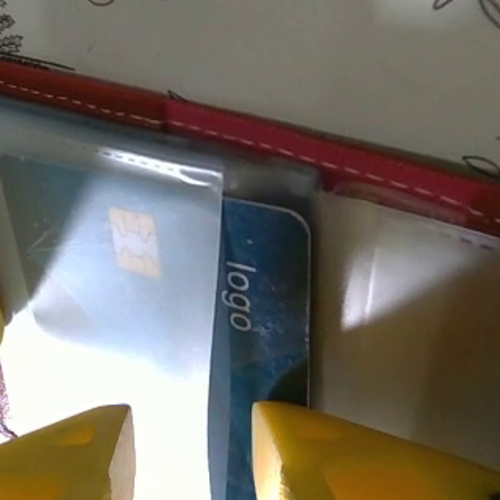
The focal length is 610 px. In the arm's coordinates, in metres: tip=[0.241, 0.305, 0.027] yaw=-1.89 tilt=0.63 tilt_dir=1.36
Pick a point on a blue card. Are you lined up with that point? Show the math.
Blue card: pixel (263, 313)
Where the gripper would land if lowered straight down: (223, 400)
Gap right in the image: about 0.005 m
Gap up in the image: about 0.021 m
Image right, in the arm's axes = (cos(yaw), sin(yaw)) = (cos(-1.89), sin(-1.89)) = (-0.314, -0.949)
Image up, in the arm's axes = (-sin(yaw), cos(yaw)) = (0.949, -0.314)
Move = gap right * image right + gap up * image up = 0.005 * (-0.314, -0.949) + 0.021 * (0.949, -0.314) = (0.018, -0.011) m
New position = tip + move = (0.241, 0.305) + (0.018, -0.011) = (0.259, 0.294) m
Length of the move = sqrt(0.018^2 + (-0.011)^2) = 0.021 m
Lined up (within 0.02 m)? 0.021 >= 0.02, so no
